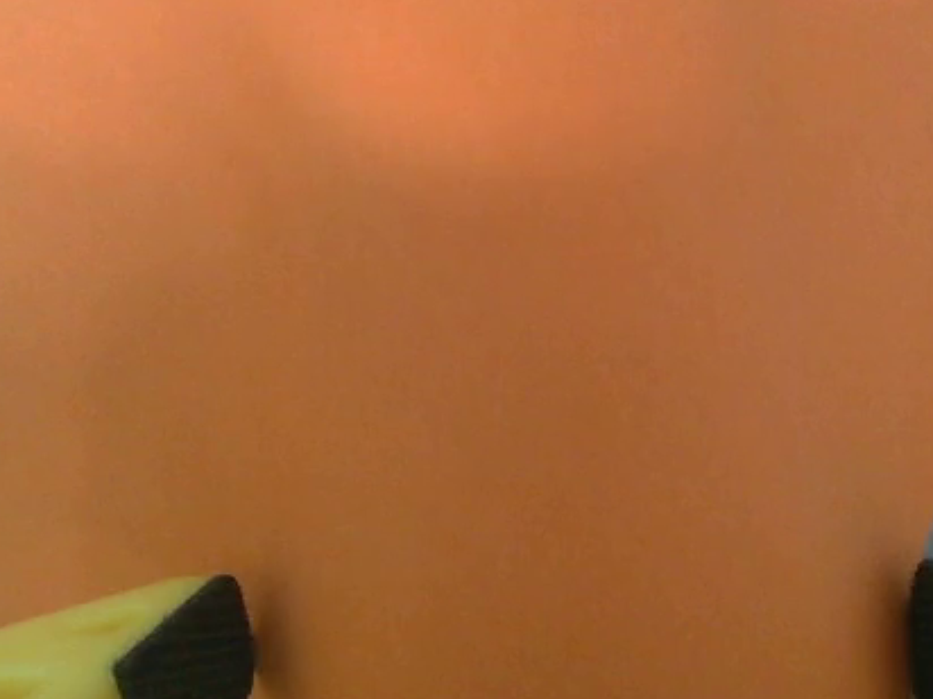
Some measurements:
Prompt: Left or right of the gripper: the orange paper sheet at (449, 188)?
Response: left

Prompt: Per the end effector's camera, does it need to go up or down to point at the orange paper sheet at (449, 188)?
Response: up

Prompt: Suppose you drive the end effector forward by 40 millimeters. Would you still come up short of the orange paper sheet at (449, 188)? Answer yes or no.
Response: no

